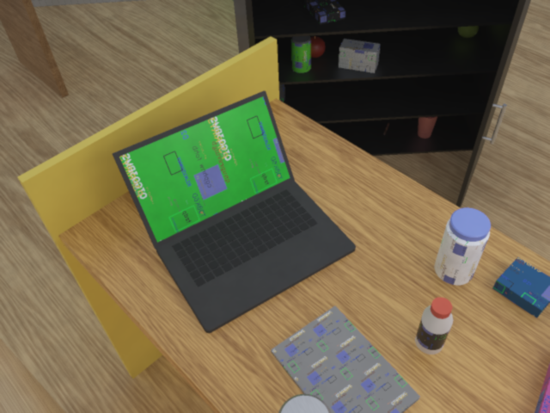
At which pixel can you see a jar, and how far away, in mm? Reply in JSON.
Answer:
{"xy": [462, 246], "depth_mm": 870}

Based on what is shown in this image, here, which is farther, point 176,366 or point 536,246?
point 536,246

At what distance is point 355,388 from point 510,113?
1827mm

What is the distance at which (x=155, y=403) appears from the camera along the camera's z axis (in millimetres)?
1506

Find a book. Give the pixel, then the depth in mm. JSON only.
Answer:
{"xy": [343, 367], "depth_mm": 851}

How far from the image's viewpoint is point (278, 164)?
110.6 centimetres

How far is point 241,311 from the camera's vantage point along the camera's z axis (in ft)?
3.036

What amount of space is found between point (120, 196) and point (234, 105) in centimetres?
32.0

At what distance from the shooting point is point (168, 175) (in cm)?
100.8

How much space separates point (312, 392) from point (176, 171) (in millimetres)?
468

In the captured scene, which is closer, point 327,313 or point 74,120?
point 327,313

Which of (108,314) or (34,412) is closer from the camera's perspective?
(34,412)

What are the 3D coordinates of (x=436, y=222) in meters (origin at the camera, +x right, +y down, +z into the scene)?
(0.317, 0.031, 1.053)

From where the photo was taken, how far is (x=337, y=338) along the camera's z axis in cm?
88.6

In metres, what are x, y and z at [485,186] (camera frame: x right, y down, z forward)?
(0.789, -0.076, 2.004)

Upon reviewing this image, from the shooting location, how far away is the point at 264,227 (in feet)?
3.437

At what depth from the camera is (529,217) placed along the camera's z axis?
6.219ft

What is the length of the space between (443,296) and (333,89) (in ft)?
4.410

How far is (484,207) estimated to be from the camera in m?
1.934
